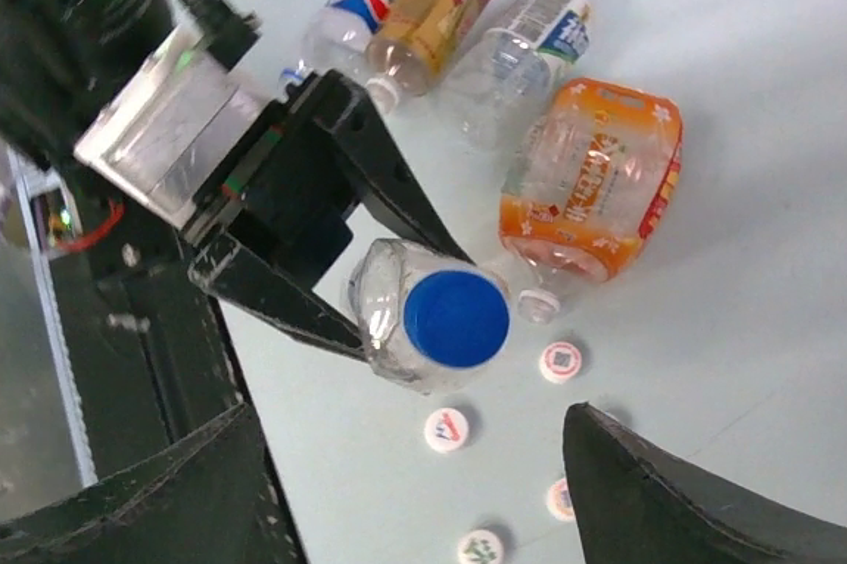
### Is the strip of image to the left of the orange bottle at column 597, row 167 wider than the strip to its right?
Yes

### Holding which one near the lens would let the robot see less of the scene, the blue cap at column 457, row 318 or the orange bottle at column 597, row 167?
The orange bottle

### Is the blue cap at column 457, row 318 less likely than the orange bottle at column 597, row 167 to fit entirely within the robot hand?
No

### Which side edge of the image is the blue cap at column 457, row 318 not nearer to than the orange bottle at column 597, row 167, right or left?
Right

